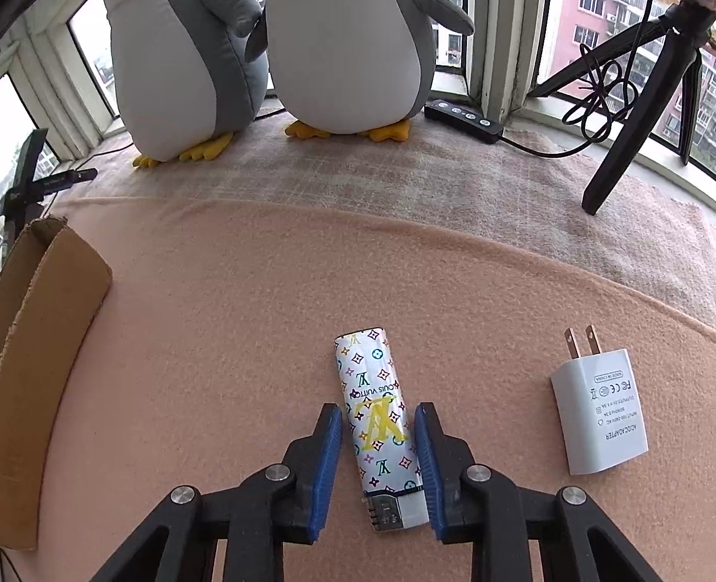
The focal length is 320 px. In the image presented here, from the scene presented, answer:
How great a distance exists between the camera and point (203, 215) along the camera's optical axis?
210 mm

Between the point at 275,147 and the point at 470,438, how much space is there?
0.26 metres

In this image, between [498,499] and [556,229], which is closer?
[498,499]

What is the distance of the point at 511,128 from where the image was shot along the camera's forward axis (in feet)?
0.74

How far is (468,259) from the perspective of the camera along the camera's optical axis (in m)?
0.16

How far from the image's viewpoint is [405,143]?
0.23 m

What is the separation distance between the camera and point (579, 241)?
160 millimetres

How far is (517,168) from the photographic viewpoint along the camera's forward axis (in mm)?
200

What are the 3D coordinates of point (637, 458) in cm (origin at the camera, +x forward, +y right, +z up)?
(9.0, 13.2, -7.4)

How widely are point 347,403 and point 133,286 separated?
0.587 ft

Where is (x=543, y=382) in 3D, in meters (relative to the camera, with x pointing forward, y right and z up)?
(0.120, 0.082, -0.039)

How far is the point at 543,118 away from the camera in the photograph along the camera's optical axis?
22.5cm

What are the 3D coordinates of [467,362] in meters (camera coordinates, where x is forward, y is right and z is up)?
(0.130, 0.048, -0.030)

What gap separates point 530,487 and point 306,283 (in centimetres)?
14.3

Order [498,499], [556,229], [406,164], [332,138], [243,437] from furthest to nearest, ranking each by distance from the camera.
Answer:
[332,138] → [406,164] → [556,229] → [243,437] → [498,499]

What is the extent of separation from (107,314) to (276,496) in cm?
20.3

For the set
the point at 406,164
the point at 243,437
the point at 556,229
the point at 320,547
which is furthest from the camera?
the point at 406,164

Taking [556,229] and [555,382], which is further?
[556,229]

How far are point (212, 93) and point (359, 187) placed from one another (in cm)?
17.0

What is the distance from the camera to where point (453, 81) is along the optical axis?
25.3 centimetres

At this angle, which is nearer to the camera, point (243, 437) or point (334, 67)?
point (243, 437)

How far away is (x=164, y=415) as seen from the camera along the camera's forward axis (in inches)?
5.31

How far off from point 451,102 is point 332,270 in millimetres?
215
